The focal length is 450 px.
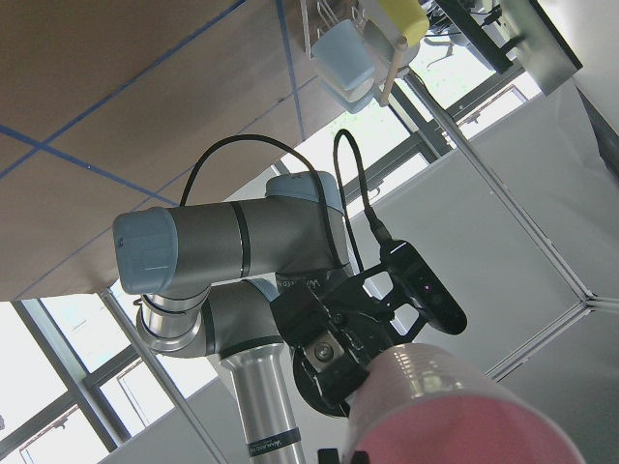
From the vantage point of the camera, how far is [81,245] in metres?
0.991

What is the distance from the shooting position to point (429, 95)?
1.377m

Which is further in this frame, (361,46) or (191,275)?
(361,46)

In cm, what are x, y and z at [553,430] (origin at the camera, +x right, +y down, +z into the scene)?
(7.8, 6.3, 14.3)

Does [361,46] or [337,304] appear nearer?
[337,304]

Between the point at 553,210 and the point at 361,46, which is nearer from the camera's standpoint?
the point at 361,46

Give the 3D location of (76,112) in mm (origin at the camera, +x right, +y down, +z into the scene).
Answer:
(-310, -163, 598)

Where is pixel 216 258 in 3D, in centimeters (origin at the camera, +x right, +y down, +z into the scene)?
(-8.7, 2.2, 41.5)

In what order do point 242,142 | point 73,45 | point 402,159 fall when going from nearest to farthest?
1. point 73,45
2. point 242,142
3. point 402,159

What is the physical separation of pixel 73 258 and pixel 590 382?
9.578 ft

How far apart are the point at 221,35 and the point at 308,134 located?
730 millimetres

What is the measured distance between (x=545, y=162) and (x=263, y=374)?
266.7 centimetres

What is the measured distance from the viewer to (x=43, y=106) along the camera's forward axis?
0.548 metres

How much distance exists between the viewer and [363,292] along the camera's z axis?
1.226 feet

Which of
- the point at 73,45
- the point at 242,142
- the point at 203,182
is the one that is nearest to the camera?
the point at 73,45

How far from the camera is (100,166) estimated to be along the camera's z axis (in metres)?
0.754

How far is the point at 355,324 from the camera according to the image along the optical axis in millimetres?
354

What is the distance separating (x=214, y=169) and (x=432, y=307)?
868 mm

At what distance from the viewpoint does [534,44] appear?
3.363ft

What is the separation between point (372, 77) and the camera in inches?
29.46

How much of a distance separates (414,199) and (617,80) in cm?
124.3

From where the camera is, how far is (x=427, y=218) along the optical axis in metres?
2.640

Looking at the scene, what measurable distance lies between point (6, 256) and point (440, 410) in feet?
2.849
